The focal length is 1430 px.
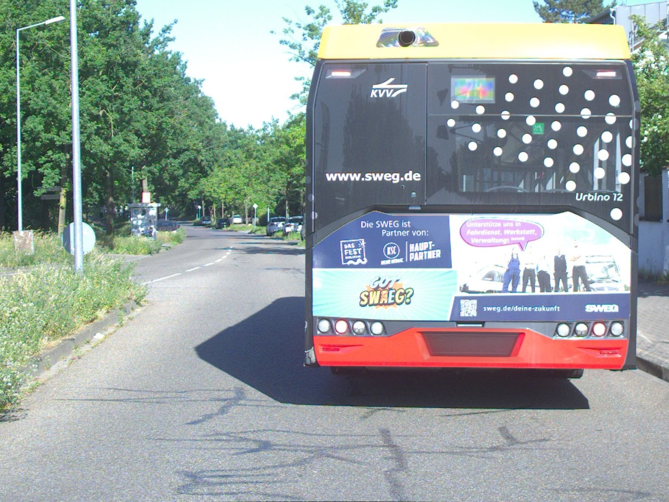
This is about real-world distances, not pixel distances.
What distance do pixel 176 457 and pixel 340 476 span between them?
116 cm

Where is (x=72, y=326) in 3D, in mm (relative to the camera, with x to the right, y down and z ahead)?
(-2910, 831, 15902)

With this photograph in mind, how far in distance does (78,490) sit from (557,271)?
4.14 m

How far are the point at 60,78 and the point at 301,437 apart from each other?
47088mm

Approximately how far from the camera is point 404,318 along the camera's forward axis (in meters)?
10.6

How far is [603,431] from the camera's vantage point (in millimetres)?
10590

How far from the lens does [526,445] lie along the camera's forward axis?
9923 mm

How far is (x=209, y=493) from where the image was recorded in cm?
804

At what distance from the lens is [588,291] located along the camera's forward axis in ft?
34.6

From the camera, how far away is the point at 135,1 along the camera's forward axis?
56.7 m

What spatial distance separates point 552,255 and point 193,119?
56332 millimetres

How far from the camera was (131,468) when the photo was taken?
8.94 metres

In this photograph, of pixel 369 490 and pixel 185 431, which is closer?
pixel 369 490

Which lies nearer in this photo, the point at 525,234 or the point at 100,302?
the point at 525,234

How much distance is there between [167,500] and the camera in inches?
309

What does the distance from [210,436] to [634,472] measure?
2.96 meters

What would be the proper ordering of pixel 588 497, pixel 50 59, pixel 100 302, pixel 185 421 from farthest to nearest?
pixel 50 59
pixel 100 302
pixel 185 421
pixel 588 497

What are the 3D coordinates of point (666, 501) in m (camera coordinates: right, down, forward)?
(1.85, 1.39, 8.00)

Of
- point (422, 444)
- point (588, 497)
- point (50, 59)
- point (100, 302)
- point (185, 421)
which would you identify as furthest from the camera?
point (50, 59)

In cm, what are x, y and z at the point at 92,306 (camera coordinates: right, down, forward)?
(-284, 65, 1675)

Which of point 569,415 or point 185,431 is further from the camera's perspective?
point 569,415

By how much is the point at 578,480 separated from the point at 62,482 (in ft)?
10.1

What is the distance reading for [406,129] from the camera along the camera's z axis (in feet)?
34.6
